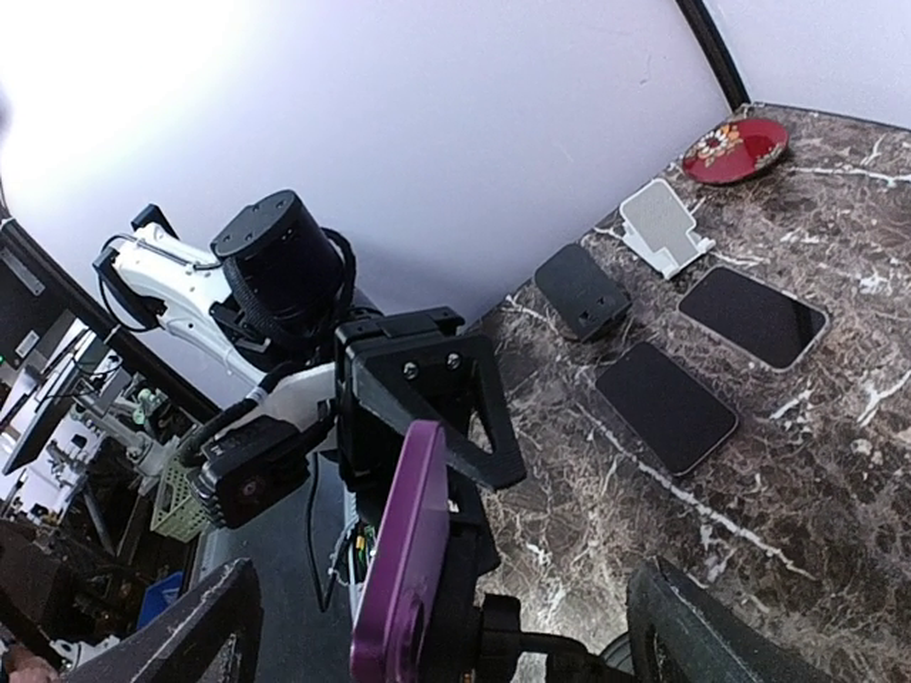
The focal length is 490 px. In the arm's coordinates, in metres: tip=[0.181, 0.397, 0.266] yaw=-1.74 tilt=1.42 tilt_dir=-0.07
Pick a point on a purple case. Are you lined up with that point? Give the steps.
Purple case: pixel (403, 579)
Going straight down, the gripper lands at: (443, 590)
Offset right in the image ≈ -0.003 m
Offset up in the image ≈ -0.001 m
Image right, in the arm's axes = (cos(yaw), sin(yaw)) = (cos(-1.74), sin(-1.74)) = (-0.168, -0.986)
Image up, in the arm's axes = (-sin(yaw), cos(yaw)) = (0.986, -0.168)
Move = offset right * image right + offset up * image up = -0.003 * (-0.168, -0.986) + (-0.001) * (0.986, -0.168) = (0.000, 0.003) m
Target = tip + move = (0.181, 0.397) + (0.000, 0.003) = (0.181, 0.400) m
Distance to move = sqrt(0.000^2 + 0.003^2) = 0.003 m
Lined up (within 0.02 m)? 0.003 < 0.02, so yes
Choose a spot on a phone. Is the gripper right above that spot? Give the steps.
Phone: pixel (665, 406)
Going straight down, the gripper lands at: (443, 590)
Offset right in the image ≈ 0.049 m
Offset up in the image ≈ 0.234 m
Image right, in the arm's axes = (cos(yaw), sin(yaw)) = (cos(-1.74), sin(-1.74)) = (-0.168, -0.986)
Image up, in the arm's axes = (-sin(yaw), cos(yaw)) = (0.986, -0.168)
Move = offset right * image right + offset up * image up = 0.049 * (-0.168, -0.986) + 0.234 * (0.986, -0.168) = (0.222, -0.088) m
Target = tip + move = (0.181, 0.397) + (0.222, -0.088) = (0.403, 0.309) m
Distance to move = sqrt(0.222^2 + (-0.088)^2) = 0.239 m
Lined up (within 0.02 m)? 0.239 >= 0.02, so no
